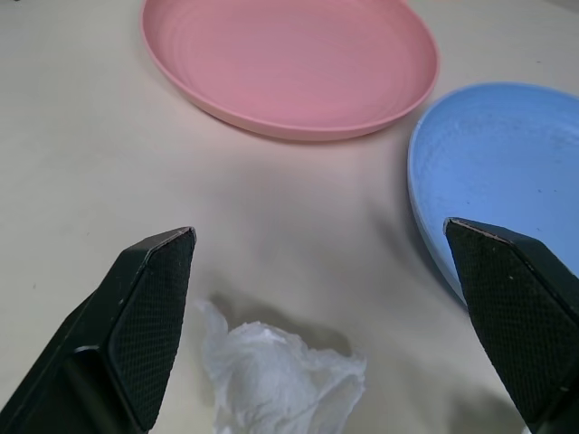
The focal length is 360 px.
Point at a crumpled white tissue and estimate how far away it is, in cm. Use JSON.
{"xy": [281, 381], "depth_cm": 12.0}
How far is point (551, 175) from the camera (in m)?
0.22
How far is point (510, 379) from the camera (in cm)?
7.3
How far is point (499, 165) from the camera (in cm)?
21.6
